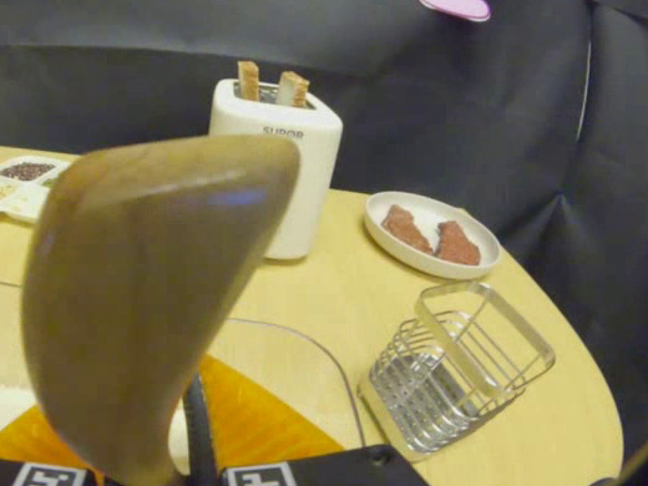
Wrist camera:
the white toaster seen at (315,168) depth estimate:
0.36 m.
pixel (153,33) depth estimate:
0.55 m.
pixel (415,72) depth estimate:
0.70 m.
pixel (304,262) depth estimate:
0.42 m.
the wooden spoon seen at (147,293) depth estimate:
0.05 m.
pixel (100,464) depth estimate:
0.06 m.
